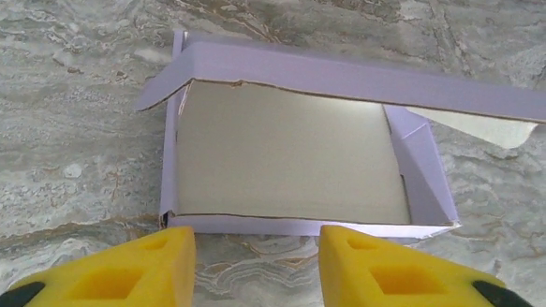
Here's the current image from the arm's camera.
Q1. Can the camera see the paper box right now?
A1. yes

